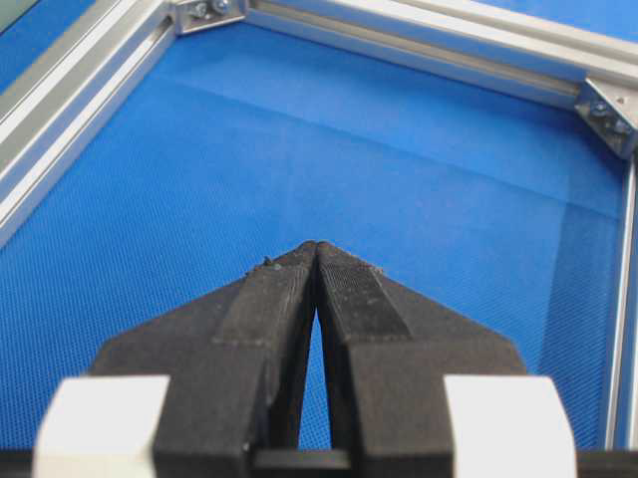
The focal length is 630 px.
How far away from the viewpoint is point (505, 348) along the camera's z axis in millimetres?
75

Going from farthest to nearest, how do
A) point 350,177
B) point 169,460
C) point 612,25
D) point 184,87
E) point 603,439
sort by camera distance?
point 612,25 → point 184,87 → point 350,177 → point 603,439 → point 169,460

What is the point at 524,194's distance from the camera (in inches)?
11.44

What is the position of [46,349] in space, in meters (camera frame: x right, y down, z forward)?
(-0.097, 0.042, 0.234)

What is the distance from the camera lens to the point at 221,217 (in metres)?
0.27

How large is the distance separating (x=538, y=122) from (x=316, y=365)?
0.578 ft

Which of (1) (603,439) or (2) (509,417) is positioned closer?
(2) (509,417)

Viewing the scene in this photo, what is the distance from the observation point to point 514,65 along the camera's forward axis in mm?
319

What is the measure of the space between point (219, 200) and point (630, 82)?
20.2 cm

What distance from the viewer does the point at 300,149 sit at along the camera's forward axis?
11.80 inches

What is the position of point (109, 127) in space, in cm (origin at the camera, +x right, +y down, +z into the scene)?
(-9.4, -5.0, 30.1)

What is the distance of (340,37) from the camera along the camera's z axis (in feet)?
1.10

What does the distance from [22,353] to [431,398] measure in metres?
0.20

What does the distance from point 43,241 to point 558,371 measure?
211mm

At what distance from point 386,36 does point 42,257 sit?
202mm

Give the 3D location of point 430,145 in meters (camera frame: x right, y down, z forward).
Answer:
(0.059, -0.043, 0.306)

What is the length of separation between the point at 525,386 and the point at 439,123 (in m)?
0.26

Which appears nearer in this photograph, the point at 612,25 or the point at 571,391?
the point at 571,391

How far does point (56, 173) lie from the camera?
27.6cm

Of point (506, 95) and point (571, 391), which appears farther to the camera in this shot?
point (506, 95)

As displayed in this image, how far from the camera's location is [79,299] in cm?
24.6

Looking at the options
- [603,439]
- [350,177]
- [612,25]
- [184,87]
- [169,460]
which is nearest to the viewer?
[169,460]

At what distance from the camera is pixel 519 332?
9.80 inches
